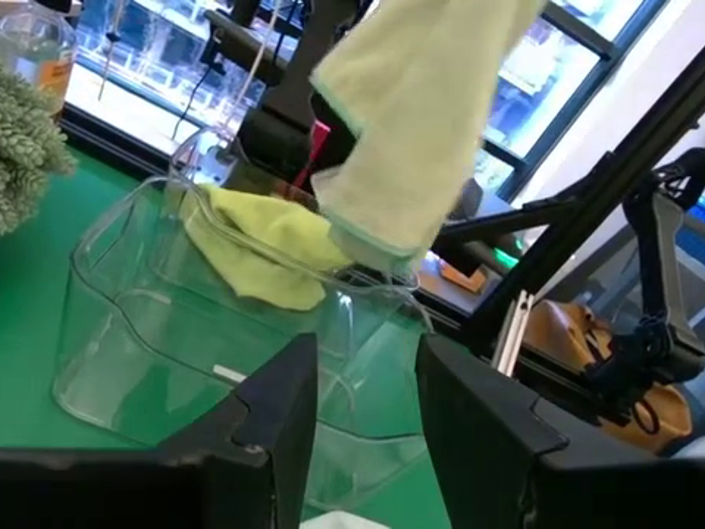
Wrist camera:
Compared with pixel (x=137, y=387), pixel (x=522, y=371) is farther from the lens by 42.2 centimeters.
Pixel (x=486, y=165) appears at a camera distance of 340.4 centimeters.
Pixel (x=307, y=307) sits 45.4 centimeters from the camera.
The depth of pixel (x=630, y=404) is 71.7 centimeters.
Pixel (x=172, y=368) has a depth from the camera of 24.8 centimeters.
